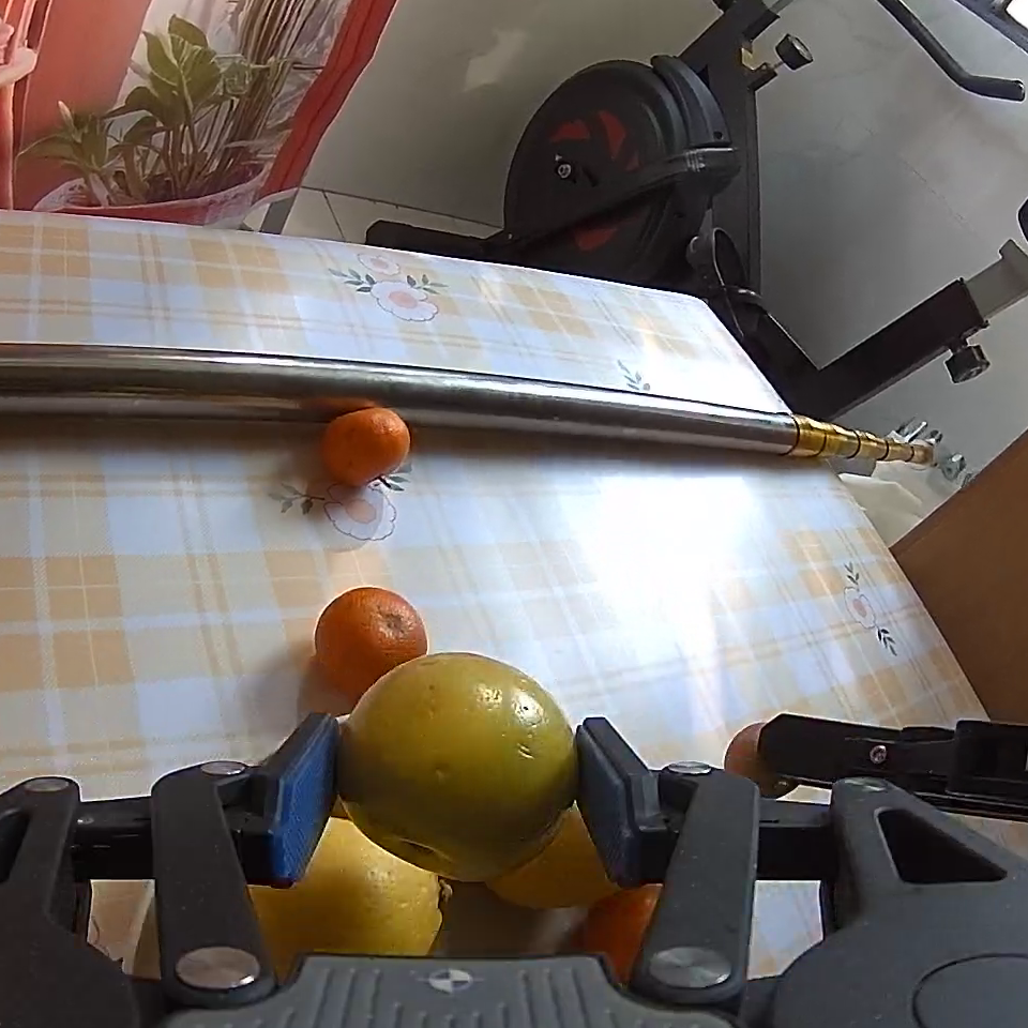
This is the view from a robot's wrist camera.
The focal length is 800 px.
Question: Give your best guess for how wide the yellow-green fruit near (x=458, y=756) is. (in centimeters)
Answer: 4.2 centimeters

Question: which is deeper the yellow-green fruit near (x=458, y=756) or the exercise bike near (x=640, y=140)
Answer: the exercise bike

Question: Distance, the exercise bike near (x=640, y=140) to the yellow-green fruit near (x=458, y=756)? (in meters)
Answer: 1.235 meters

